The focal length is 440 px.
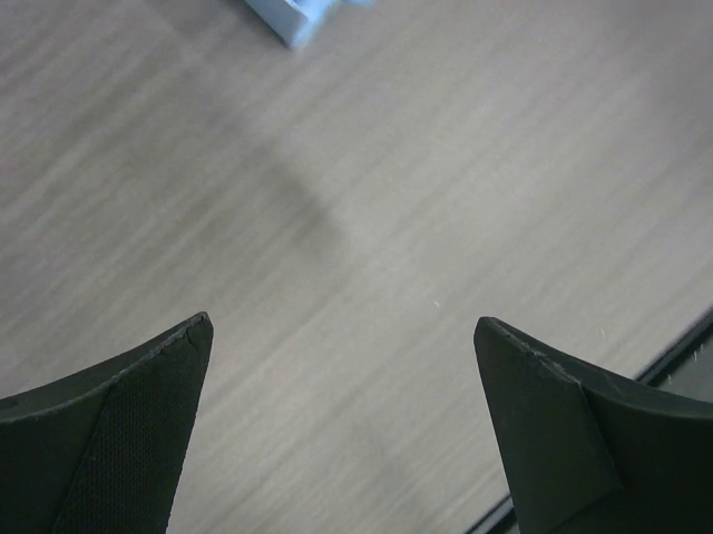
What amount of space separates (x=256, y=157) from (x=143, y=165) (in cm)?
5.9

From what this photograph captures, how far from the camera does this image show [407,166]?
26.3cm

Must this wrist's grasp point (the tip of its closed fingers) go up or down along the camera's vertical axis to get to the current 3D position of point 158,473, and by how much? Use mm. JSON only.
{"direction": "down", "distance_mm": 32}

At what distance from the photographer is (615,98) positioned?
287 millimetres

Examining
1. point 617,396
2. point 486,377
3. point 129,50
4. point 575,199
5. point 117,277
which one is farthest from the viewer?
point 575,199

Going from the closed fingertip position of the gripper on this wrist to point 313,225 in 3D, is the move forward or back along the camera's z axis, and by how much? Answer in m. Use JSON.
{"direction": "forward", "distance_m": 0.108}

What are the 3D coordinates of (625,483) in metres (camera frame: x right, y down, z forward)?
(0.044, 0.035, 0.072)

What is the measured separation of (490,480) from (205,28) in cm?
36.2

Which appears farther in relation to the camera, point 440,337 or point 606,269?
point 606,269

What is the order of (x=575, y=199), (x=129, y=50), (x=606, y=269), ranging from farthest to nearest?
(x=606, y=269) → (x=575, y=199) → (x=129, y=50)

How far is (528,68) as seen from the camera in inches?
10.49

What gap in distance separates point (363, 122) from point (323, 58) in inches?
1.58

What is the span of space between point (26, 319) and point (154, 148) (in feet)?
0.377

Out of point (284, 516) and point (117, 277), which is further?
point (284, 516)

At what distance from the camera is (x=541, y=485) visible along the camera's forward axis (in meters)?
0.101

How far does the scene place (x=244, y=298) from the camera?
258mm

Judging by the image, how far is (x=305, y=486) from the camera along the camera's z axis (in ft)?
0.986

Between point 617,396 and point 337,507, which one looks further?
point 337,507

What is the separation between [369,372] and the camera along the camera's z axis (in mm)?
291

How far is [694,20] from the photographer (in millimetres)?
287

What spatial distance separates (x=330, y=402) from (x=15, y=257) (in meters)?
0.196

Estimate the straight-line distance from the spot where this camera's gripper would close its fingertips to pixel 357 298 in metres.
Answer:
0.126

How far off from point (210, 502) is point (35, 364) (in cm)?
13.7

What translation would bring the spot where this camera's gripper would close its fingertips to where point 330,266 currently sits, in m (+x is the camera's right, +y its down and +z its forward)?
(-0.013, -0.020, 0.117)

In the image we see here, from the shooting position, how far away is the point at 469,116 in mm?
265

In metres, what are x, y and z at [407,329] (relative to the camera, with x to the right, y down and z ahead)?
(0.033, 0.040, 0.290)

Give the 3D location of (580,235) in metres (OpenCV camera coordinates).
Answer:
(0.157, -0.024, 0.306)
